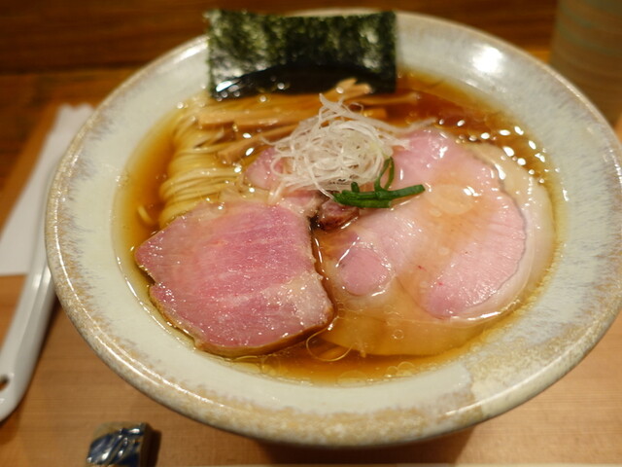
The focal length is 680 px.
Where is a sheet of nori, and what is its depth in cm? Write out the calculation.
Location: (297, 51)
Edges: (208, 54), (395, 49)
Size in pixels = sqrt((395 - 208)^2 + (54 - 49)^2) = 187 px
Real size: about 8.8 cm
Depth = focal length * real size / size in pixels = 680 * 8.8 / 187 = 32.0 cm
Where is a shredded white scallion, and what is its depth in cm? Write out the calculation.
Location: (334, 150)
Edges: (270, 167), (410, 129)
Size in pixels = sqrt((410 - 270)^2 + (167 - 129)^2) = 145 px
Real size: about 5.7 cm
Depth = focal length * real size / size in pixels = 680 * 5.7 / 145 = 26.7 cm
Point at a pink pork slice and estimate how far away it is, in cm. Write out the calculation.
Location: (436, 252)
Edges: (329, 340), (526, 174)
Size in pixels = sqrt((526 - 329)^2 + (340 - 174)^2) = 258 px
Real size: about 9.3 cm
Depth = focal length * real size / size in pixels = 680 * 9.3 / 258 = 24.5 cm
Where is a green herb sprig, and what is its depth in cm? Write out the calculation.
Location: (378, 191)
Edges: (335, 200), (422, 185)
Size in pixels = sqrt((422 - 335)^2 + (200 - 185)^2) = 88 px
Real size: about 3.3 cm
Depth = focal length * real size / size in pixels = 680 * 3.3 / 88 = 25.5 cm
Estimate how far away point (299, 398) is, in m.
0.202
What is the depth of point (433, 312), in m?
0.235
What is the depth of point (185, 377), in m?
0.204
